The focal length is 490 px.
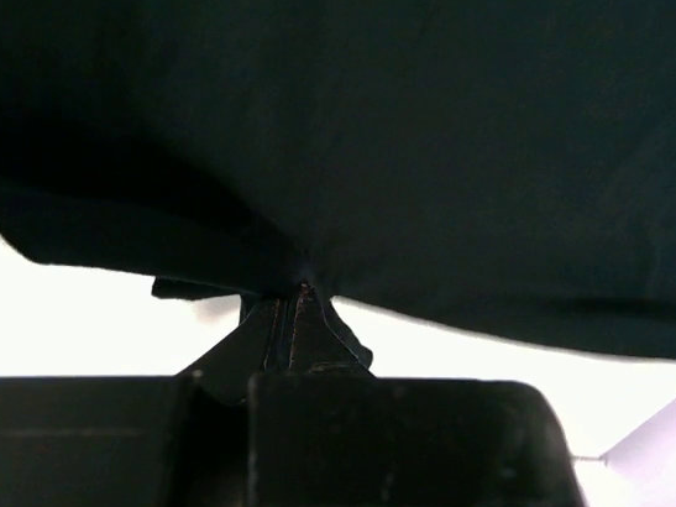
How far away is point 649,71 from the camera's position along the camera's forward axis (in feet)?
0.929

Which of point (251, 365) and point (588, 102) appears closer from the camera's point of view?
point (251, 365)

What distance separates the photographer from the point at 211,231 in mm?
235

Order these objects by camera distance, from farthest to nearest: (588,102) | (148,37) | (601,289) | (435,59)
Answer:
(601,289)
(588,102)
(435,59)
(148,37)

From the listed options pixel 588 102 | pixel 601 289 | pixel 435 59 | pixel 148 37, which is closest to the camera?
pixel 148 37

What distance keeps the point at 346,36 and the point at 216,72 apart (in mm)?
58

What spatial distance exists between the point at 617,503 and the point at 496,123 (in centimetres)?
75.8

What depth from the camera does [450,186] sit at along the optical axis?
0.284m

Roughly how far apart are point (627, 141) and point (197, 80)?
269 millimetres

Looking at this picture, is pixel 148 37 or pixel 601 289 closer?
pixel 148 37

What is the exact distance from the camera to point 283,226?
0.854 ft

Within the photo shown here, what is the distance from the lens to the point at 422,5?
0.210 m

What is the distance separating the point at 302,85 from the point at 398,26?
0.050m

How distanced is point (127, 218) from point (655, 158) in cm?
33.4

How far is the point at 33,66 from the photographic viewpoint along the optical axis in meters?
0.175

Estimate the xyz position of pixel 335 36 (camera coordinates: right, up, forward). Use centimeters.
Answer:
(-0.1, 9.4, 20.7)

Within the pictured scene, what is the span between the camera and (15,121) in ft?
0.604

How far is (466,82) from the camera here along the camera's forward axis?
0.243 meters

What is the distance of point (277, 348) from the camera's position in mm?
93

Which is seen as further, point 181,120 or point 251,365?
point 181,120

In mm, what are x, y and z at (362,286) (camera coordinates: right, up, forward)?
(15, -20, 309)

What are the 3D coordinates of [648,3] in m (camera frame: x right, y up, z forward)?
(0.157, 0.127, 0.250)

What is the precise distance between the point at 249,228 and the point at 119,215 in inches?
2.57
